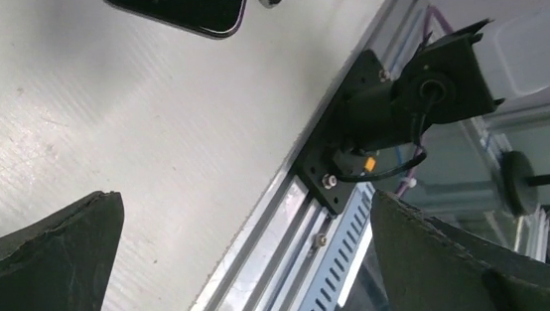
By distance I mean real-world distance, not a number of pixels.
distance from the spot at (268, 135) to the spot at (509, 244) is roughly fifty-four centimetres
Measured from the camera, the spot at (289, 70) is forty centimetres away.
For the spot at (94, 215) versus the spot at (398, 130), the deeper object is the spot at (398, 130).
